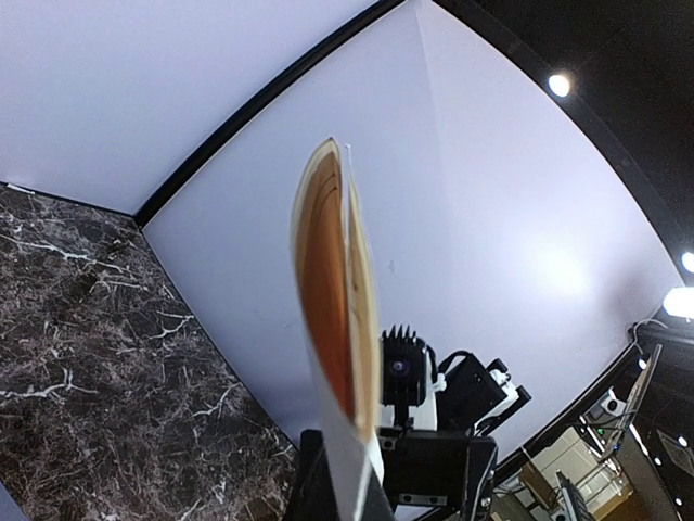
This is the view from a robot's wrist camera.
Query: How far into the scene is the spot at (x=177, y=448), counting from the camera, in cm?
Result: about 44.7 cm
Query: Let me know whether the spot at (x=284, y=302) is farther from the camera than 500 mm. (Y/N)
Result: Y
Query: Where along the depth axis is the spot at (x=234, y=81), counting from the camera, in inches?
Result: about 29.4 in
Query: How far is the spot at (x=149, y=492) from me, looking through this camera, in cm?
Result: about 34.9 cm
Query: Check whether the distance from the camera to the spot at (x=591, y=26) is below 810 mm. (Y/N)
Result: N
